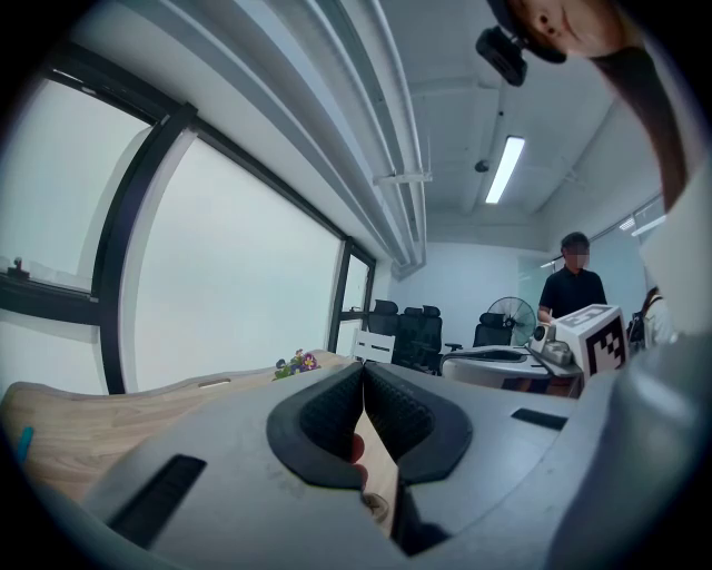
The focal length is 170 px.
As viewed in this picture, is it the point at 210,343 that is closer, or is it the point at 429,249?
the point at 210,343

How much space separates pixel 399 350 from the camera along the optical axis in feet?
6.386

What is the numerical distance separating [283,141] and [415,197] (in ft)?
3.493

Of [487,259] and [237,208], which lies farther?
[487,259]

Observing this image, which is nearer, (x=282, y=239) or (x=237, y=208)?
(x=237, y=208)

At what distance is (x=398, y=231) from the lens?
1.966 metres

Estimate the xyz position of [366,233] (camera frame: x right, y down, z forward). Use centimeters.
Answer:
(8.1, -50.5, 165.8)

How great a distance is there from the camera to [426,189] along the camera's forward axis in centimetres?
281.4

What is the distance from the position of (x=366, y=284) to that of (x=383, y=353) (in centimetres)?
132.5

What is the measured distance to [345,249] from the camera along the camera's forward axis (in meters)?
1.794

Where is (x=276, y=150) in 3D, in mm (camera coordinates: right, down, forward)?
(-429, -693, 693)

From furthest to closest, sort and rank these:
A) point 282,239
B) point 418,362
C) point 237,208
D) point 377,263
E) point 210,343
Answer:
1. point 377,263
2. point 418,362
3. point 282,239
4. point 237,208
5. point 210,343

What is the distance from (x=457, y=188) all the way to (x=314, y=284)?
301.6 cm

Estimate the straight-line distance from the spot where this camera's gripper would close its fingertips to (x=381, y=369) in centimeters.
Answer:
1.4

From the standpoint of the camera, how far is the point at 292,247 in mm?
1205

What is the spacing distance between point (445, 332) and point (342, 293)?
2.189m

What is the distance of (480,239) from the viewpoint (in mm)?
2854

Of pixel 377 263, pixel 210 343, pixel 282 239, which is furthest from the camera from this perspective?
pixel 377 263

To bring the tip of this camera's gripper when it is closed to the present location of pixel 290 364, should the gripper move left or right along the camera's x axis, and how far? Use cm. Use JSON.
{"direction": "left", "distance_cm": 20.9}

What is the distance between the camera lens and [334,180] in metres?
1.019

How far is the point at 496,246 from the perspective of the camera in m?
2.693

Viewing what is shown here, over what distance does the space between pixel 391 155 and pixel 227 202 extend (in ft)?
3.457

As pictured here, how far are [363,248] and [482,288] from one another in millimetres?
2334

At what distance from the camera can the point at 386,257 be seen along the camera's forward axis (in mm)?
2409

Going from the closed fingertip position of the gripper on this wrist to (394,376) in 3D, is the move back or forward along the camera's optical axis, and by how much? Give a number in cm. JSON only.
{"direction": "back", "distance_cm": 2.5}

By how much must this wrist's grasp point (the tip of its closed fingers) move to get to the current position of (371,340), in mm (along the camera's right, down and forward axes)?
(99, 437, 1285)

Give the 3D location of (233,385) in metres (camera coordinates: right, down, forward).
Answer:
(-0.432, 0.354, 0.445)
